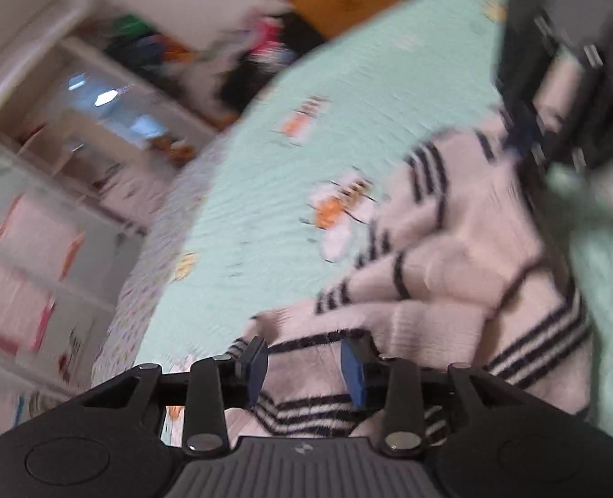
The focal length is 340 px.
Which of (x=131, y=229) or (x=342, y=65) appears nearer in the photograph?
(x=342, y=65)

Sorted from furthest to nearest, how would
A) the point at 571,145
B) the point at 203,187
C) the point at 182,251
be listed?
the point at 203,187 > the point at 182,251 > the point at 571,145

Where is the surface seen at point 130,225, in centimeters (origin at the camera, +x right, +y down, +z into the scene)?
(-128.9, -18.4, 222.8)

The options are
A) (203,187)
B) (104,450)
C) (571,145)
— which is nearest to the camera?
(104,450)

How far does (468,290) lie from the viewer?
152 mm

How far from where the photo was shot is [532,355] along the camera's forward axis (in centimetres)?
12.8

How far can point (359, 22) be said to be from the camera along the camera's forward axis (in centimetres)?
116.6

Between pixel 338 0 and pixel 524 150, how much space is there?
1.351 metres

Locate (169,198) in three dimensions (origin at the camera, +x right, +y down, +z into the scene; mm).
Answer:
(-641, -239, 1482)

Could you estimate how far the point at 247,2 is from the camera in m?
1.688

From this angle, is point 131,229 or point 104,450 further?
point 131,229

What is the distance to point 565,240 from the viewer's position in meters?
0.177

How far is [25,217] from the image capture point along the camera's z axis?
67.58 inches

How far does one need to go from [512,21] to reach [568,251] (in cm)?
14.7

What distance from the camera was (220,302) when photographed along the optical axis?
0.536 metres

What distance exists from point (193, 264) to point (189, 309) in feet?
0.468

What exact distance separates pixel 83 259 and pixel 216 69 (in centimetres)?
161.7

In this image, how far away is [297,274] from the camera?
40.0 cm

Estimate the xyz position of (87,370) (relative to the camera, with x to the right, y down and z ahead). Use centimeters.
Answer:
(-153.3, 83.2, 188.3)

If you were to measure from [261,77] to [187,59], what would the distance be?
1108 mm

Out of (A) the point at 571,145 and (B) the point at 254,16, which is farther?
(B) the point at 254,16

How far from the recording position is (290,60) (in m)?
1.506

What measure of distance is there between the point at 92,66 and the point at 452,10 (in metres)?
2.797
